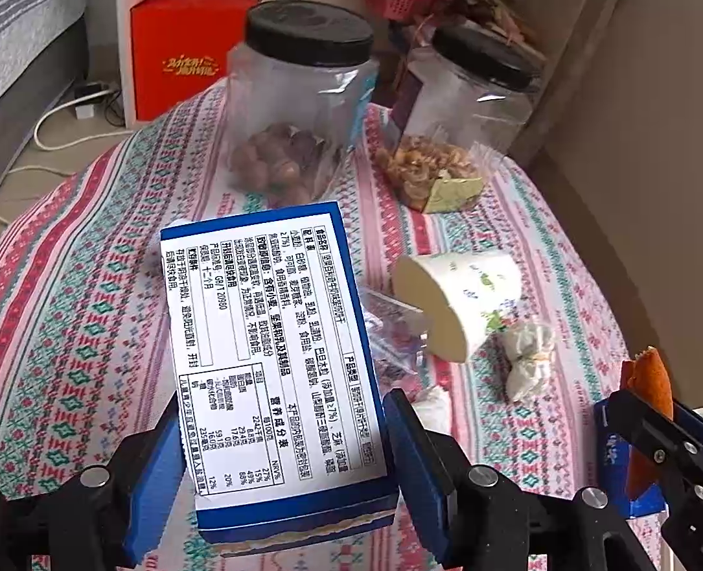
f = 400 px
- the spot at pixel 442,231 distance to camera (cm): 37
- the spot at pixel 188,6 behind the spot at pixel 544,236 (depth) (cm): 20
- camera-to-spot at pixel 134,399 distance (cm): 21
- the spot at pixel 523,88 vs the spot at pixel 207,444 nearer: spot at pixel 207,444
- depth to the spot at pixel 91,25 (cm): 75
